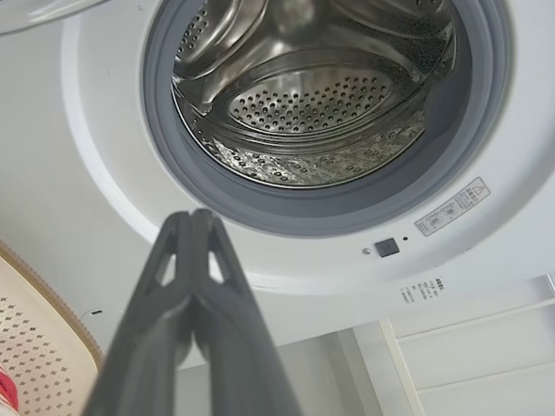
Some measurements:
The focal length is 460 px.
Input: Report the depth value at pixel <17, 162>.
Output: 48.6 cm
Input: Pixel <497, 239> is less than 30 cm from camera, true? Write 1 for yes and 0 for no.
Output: 0
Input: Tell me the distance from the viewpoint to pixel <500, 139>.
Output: 48.9 cm
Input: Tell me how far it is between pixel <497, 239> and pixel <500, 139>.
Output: 11.5 cm
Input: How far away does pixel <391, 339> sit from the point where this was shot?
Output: 212.0 cm
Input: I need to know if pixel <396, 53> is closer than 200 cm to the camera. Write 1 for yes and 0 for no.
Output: 1
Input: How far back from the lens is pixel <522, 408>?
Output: 194.2 cm
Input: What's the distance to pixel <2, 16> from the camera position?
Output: 23.4 cm
